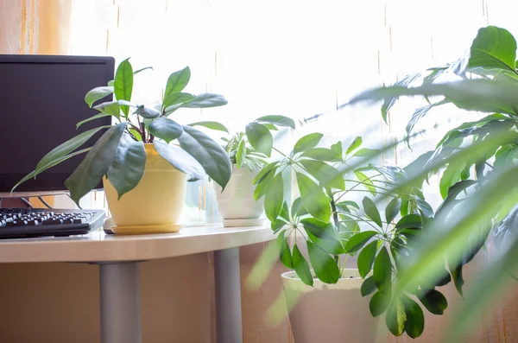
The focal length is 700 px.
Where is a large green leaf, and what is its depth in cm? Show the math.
Position in the image: (95, 163)
Opposite edges: (71, 197), (123, 123)
Apparent size = √((123 - 71)² + (197 - 123)²) = 90 px
Actual size ≈ 14.1 cm
Distance from the camera = focal length × actual size / apparent size = 700 × 14.1 / 90 = 109.7 cm
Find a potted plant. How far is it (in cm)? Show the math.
Position in the image: (142, 153)
Opposite edges: (15, 186), (225, 103)
Apparent size = √((225 - 15)² + (186 - 103)²) = 226 px
Actual size ≈ 39.6 cm
Distance from the camera = focal length × actual size / apparent size = 700 × 39.6 / 226 = 122.7 cm
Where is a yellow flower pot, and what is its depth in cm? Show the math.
Position in the image: (149, 199)
Opposite edges: (118, 233), (176, 169)
Apparent size = √((176 - 118)² + (233 - 169)²) = 86 px
Actual size ≈ 15.4 cm
Distance from the camera = focal length × actual size / apparent size = 700 × 15.4 / 86 = 125.3 cm
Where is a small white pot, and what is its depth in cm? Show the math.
Position in the image: (239, 200)
Opposite edges: (234, 164), (240, 225)
Apparent size = √((240 - 234)² + (225 - 164)²) = 61 px
Actual size ≈ 14.1 cm
Distance from the camera = focal length × actual size / apparent size = 700 × 14.1 / 61 = 161.8 cm
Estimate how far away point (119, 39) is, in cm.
207.9
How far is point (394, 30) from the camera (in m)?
1.944
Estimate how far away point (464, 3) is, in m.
1.900
